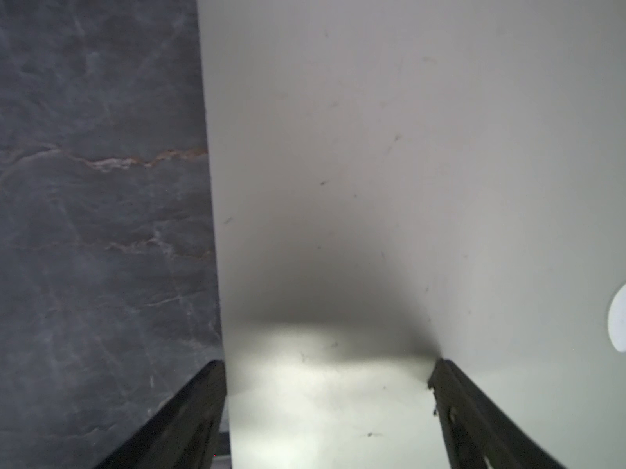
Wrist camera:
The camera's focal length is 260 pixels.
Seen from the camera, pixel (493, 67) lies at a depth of 7.6cm.
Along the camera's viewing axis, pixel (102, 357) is 10.4cm out.
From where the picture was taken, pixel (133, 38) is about 7.9cm away.
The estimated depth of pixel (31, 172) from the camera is 8.8cm.
